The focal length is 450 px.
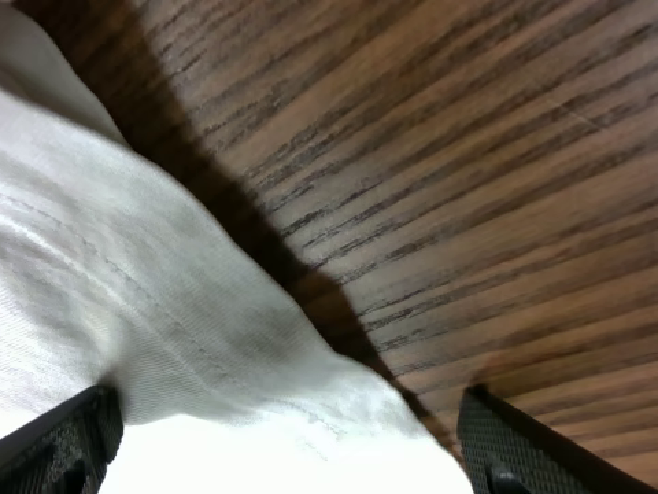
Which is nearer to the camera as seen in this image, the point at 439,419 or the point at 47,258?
the point at 47,258

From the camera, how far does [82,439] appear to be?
0.076m

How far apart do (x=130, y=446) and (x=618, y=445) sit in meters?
0.112

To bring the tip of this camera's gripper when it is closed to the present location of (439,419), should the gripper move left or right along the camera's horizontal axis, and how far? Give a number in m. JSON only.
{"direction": "right", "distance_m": 0.033}

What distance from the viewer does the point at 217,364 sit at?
3.20 inches

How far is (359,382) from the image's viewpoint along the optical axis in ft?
0.298

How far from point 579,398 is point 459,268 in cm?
4.3

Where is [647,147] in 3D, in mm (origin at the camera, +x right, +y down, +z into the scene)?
(40, -12, 59)

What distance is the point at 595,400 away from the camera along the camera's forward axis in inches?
3.64

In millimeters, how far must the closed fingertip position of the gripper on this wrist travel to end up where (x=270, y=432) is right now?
9

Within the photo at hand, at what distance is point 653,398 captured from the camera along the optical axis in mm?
90

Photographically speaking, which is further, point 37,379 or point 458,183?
point 37,379

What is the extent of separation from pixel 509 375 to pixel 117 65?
8.7cm

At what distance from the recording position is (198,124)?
0.062 metres

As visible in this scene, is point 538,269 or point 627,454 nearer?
point 538,269

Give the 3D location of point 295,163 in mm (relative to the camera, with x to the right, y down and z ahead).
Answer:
(-5, -12, 65)

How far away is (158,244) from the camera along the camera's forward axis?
0.069m

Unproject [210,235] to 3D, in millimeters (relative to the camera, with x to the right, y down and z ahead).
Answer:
(-19, -2, 69)

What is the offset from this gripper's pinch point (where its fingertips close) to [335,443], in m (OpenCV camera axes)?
(0.010, 0.010, 0.007)

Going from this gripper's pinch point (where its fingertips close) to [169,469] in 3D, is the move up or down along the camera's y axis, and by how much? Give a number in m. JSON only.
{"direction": "down", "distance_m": 0.023}

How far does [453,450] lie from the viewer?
11.0cm

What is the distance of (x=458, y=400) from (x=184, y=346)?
2.31 inches

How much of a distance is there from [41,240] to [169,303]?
0.074ft

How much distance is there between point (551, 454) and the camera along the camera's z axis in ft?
0.223

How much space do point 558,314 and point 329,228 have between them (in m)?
0.042
